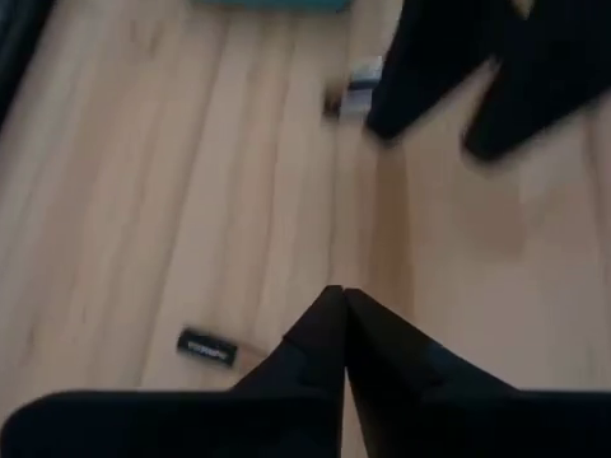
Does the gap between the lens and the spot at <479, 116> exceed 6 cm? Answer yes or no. yes
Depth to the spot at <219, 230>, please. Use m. about 0.249 m
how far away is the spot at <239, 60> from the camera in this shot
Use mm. about 294 mm
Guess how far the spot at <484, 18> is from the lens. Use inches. about 5.6 in
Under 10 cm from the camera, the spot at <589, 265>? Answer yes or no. no
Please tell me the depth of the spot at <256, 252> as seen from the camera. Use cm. about 24.4 cm
